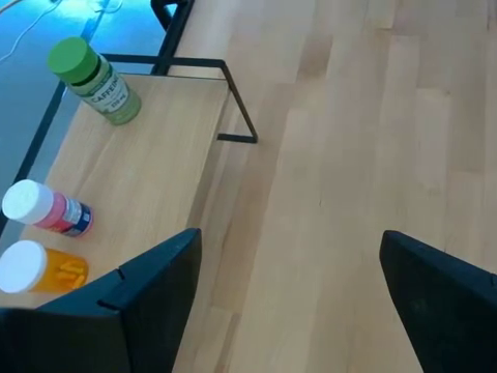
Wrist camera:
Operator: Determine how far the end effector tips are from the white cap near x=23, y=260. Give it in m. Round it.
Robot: 0.28 metres
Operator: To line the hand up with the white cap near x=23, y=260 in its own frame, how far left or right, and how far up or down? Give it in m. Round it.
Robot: 0.22 metres left, then 0.10 metres down
